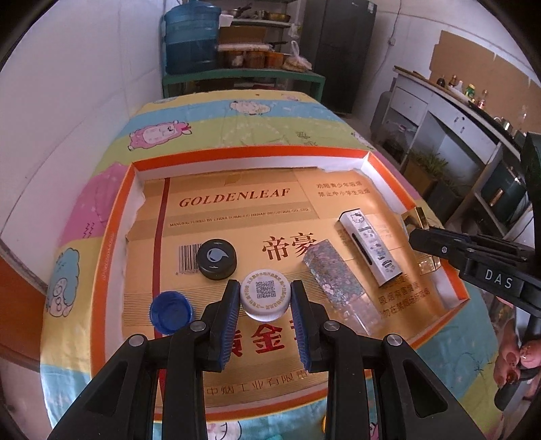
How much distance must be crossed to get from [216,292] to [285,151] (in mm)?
171

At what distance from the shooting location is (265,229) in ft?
0.599

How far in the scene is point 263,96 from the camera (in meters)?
0.465

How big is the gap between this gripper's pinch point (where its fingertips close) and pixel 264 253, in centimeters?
4.1

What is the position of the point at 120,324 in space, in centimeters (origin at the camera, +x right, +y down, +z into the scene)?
(-10.8, 6.8, 11.5)

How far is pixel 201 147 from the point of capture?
0.889ft

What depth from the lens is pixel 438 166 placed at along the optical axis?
953 mm

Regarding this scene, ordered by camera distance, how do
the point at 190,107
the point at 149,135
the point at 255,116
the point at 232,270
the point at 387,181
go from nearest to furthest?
the point at 232,270, the point at 387,181, the point at 149,135, the point at 255,116, the point at 190,107

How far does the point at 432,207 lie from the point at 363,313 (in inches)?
51.13

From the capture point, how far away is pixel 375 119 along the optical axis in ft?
4.697

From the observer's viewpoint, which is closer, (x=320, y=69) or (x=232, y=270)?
(x=232, y=270)

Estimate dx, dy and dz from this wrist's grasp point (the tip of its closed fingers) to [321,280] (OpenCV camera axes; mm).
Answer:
(41, 1, 19)

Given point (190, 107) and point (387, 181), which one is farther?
point (190, 107)

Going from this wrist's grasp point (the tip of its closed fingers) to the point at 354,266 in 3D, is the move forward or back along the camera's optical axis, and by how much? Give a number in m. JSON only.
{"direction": "forward", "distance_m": 0.038}

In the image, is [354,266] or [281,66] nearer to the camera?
[354,266]

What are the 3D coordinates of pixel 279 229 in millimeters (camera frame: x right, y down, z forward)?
(11, -2, 184)

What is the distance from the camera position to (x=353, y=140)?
34.2 centimetres

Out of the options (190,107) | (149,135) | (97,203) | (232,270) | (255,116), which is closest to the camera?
(232,270)

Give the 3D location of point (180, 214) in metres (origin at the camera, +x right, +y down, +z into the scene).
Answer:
(-0.081, -0.016, 0.185)

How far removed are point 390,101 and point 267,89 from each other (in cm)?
95.8

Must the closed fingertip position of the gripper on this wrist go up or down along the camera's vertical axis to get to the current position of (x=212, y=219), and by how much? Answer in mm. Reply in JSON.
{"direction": "up", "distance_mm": 46}

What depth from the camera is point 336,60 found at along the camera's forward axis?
4.711 ft

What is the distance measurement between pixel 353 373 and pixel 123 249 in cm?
18.3

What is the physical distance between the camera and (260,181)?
22.6cm

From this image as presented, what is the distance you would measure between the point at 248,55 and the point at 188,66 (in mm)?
296

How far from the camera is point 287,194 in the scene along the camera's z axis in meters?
0.217

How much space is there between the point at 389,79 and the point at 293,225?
7.464 feet
